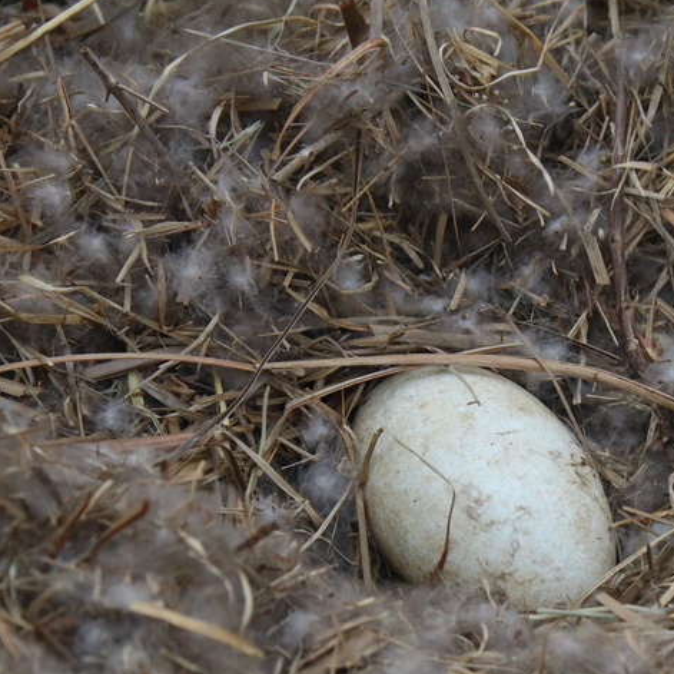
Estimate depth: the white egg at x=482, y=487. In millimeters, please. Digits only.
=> 446
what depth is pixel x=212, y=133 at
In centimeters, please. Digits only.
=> 48.7
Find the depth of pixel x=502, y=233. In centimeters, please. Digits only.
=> 49.8
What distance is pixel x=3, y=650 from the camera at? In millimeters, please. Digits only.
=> 371
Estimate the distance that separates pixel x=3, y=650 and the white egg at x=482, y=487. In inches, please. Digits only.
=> 5.7
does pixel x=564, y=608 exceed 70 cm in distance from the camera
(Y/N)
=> N.
